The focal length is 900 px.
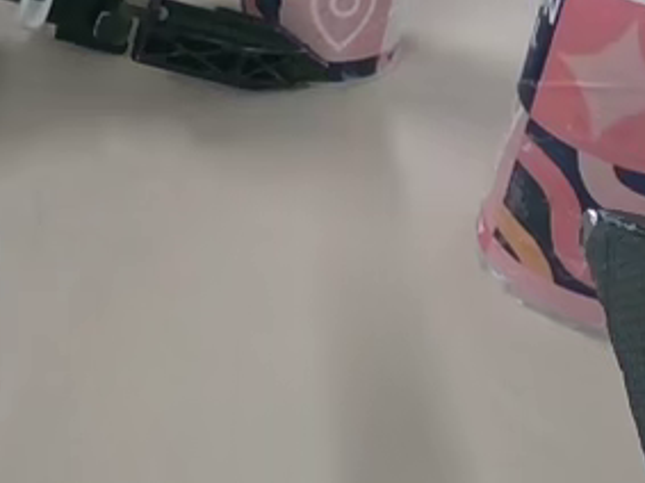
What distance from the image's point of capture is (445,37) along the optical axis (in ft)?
1.31

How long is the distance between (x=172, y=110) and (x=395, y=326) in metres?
0.12

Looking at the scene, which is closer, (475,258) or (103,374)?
(103,374)

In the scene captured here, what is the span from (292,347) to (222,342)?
19mm

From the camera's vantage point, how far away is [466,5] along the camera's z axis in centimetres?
42.9

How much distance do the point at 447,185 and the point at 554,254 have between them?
6.4 centimetres

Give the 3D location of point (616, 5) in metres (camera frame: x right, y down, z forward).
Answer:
(0.068, -0.055, 0.212)

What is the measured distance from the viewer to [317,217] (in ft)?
0.94

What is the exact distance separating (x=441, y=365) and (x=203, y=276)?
6.9 cm

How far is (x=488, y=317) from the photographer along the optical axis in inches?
10.34

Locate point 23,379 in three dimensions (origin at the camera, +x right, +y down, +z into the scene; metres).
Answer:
(-0.073, 0.034, 0.216)

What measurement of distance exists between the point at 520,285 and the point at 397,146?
0.08m

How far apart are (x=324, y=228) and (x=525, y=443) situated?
87 millimetres

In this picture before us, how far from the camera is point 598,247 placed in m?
0.10

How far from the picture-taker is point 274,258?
26.6 cm

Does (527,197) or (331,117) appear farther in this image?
(331,117)

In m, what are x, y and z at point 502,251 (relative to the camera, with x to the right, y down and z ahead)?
(0.051, 0.002, 0.268)

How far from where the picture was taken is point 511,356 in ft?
0.83

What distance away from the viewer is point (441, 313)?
261 millimetres

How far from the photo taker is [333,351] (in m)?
0.24

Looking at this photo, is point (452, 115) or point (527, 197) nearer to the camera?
point (527, 197)
